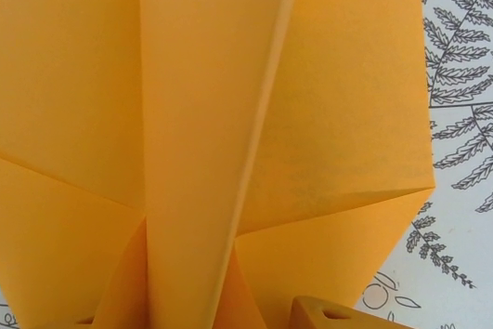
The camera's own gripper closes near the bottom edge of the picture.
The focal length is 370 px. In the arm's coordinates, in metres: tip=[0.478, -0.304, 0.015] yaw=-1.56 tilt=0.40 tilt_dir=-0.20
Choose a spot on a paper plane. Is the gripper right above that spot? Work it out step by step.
Paper plane: pixel (190, 143)
Going straight down, the gripper lands at: (212, 316)
Gap right in the image ≈ -0.005 m
Gap up in the image ≈ 0.043 m
Image right, in the arm's axes = (cos(yaw), sin(yaw)) = (cos(-1.56), sin(-1.56)) = (0.011, -1.000)
Image up, in the arm's axes = (-sin(yaw), cos(yaw)) = (1.000, 0.011)
Move = gap right × image right + gap up × image up = -0.005 × (0.011, -1.000) + 0.043 × (1.000, 0.011) = (0.043, 0.005) m
Target = tip + move = (0.478, -0.304) + (0.043, 0.005) = (0.521, -0.299) m
Length of the move = √(0.043² + 0.005²) = 0.043 m
Lined up (within 0.02 m)? 0.043 ≥ 0.02, so no
